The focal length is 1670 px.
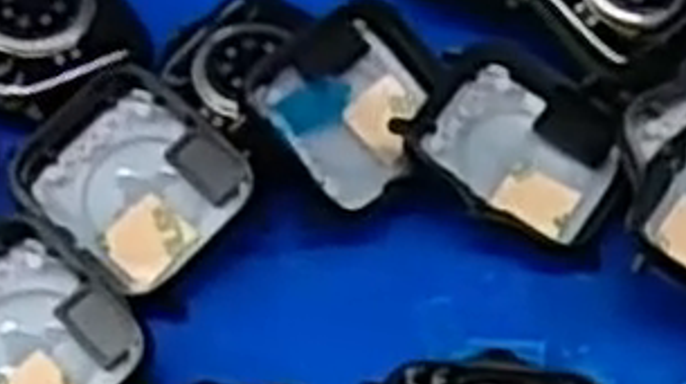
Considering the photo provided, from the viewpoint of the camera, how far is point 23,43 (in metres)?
0.35

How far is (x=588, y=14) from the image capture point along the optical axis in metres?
0.34

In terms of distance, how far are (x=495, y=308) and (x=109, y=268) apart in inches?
2.96

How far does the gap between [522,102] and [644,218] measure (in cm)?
4.4

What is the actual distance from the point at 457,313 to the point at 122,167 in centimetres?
7.3

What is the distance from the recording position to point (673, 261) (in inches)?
12.07

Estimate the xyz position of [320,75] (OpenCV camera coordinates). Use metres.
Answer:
(-0.004, -0.024, 0.339)

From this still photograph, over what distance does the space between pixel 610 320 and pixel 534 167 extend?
3.8 centimetres

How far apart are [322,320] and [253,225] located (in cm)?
2.3

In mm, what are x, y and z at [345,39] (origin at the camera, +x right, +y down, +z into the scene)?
(1, -31, 342)

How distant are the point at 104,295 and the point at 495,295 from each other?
7.4 centimetres

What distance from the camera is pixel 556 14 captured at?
0.34m

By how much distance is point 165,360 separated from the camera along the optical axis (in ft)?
1.01

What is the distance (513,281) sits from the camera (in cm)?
32.3

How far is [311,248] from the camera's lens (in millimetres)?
326

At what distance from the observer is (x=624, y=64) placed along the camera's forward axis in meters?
0.34

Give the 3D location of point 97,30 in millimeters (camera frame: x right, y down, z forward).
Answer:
(-51, -34, 352)

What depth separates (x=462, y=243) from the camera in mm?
328
